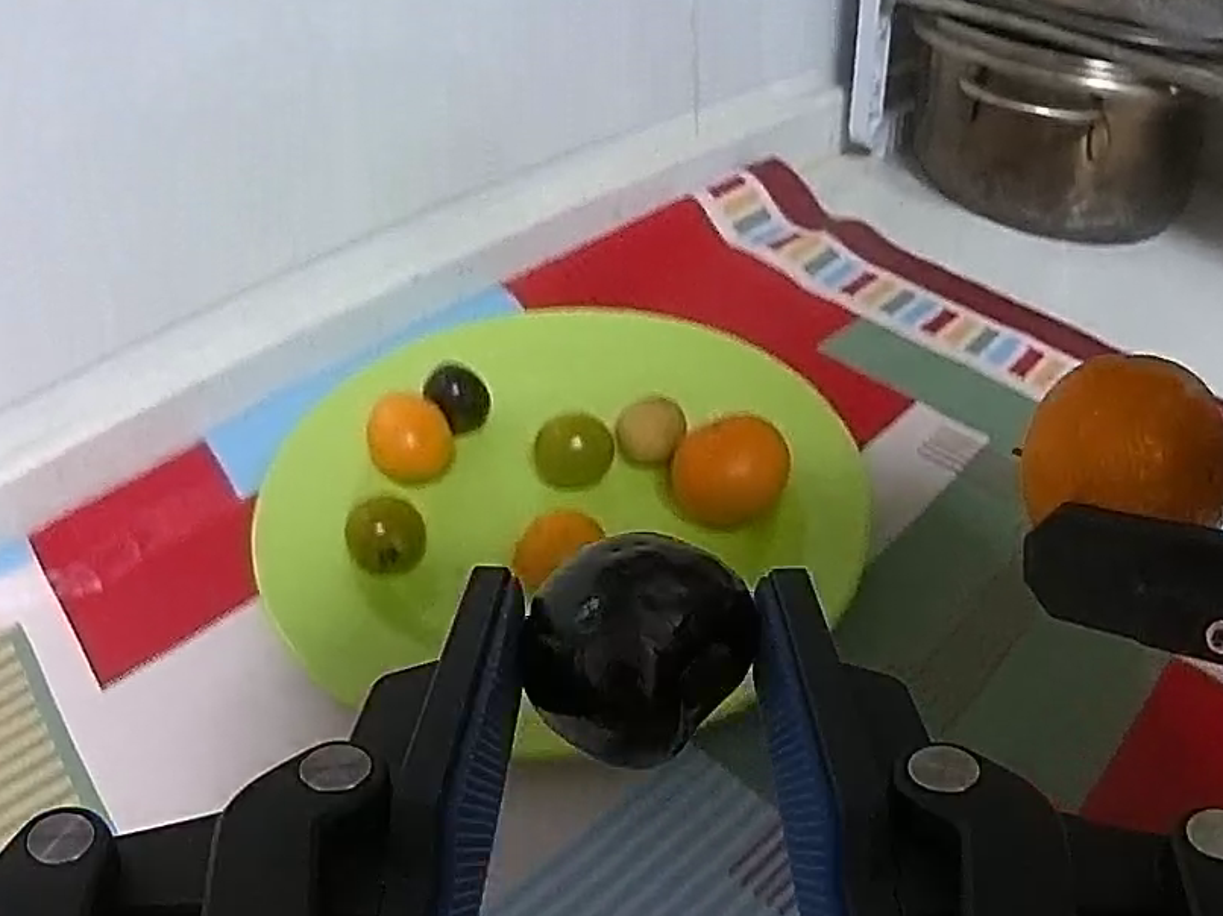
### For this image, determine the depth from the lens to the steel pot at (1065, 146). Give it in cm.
47.4 cm

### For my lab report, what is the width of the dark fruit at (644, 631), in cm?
2.7 cm

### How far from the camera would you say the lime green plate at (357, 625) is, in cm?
28.3 cm

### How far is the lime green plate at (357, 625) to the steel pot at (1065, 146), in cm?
43.3 cm

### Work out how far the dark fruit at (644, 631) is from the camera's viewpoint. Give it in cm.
10.9 cm

